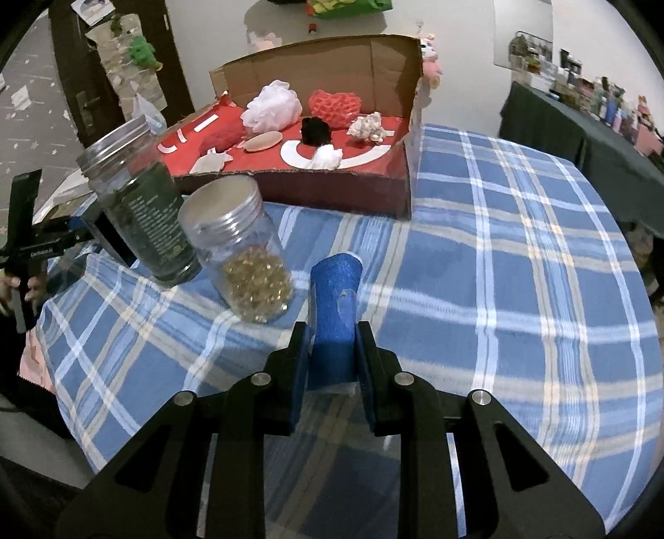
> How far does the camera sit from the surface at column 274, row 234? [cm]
13.0 cm
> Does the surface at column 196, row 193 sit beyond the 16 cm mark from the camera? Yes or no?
No
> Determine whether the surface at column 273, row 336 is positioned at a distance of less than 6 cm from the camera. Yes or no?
No
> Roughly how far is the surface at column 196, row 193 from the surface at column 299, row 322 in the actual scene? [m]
0.081 m
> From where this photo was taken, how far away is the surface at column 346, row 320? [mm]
117 mm
